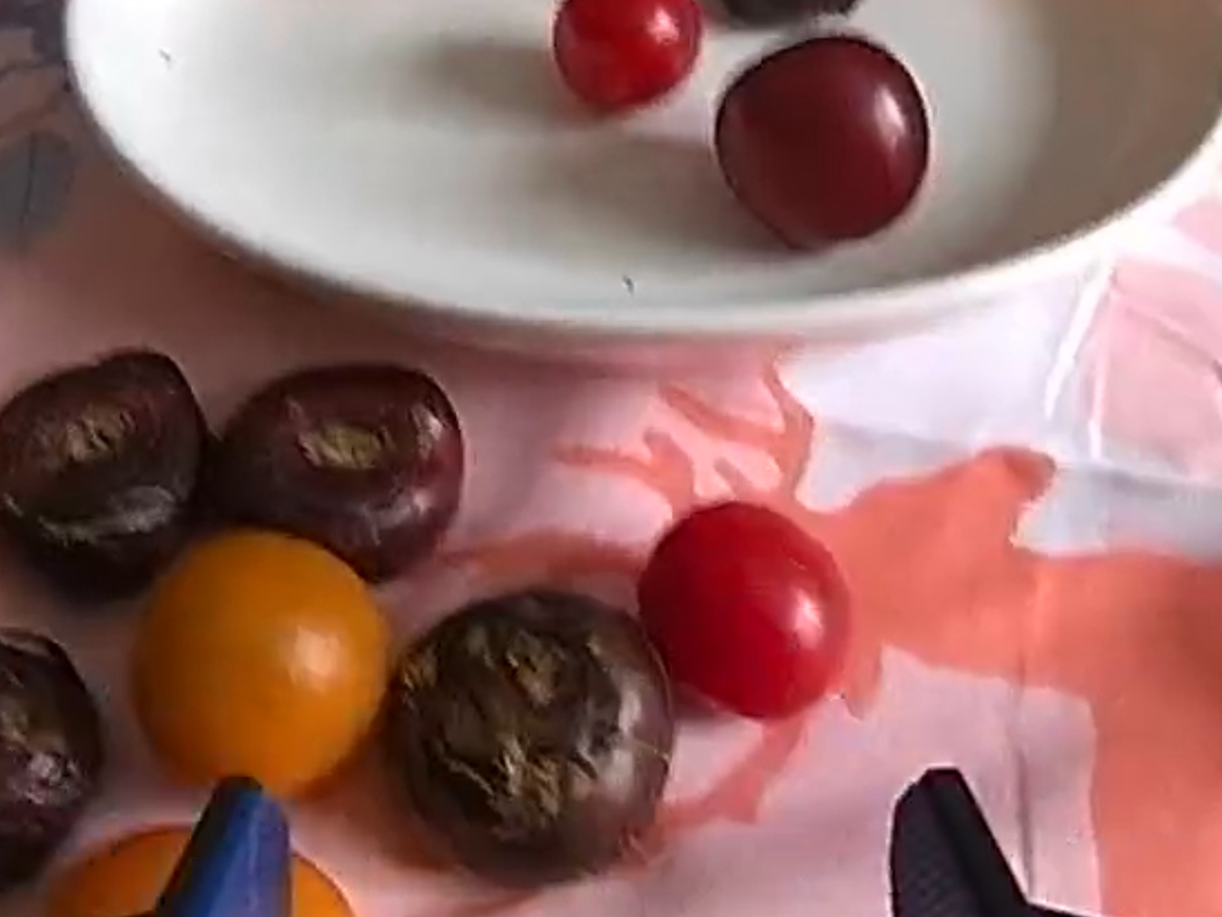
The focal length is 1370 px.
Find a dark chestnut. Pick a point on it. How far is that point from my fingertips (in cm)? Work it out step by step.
Where the fingertips would meet: at (611, 837), depth ≈ 12.9 cm
Dark chestnut: at (526, 717), depth ≈ 17.5 cm
Ahead = object depth - fingertip depth = 17.5 - 12.9 = 4.6 cm
Right of the fingertips ≈ -1.1 cm
Down from the fingertips ≈ -0.3 cm
Total distance = √(ahead² + right² + down²) = √(4.6² + (-1.1)² + (-0.3)²) = 4.7 cm
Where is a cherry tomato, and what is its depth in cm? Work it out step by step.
Location: (749, 606)
Opposite edges: (644, 574), (847, 641)
Size in the image = √((847 - 644)² + (641 - 574)²) = 214 px
Actual size ≈ 3.0 cm
Distance from the camera = focal length · actual size / size in the image = 1370 · 3.0 / 214 = 19.2 cm
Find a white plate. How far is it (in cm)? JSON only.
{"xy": [366, 125], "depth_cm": 27.6}
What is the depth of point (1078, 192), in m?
0.24
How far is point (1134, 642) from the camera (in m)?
0.20
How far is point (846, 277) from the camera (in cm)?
24.4
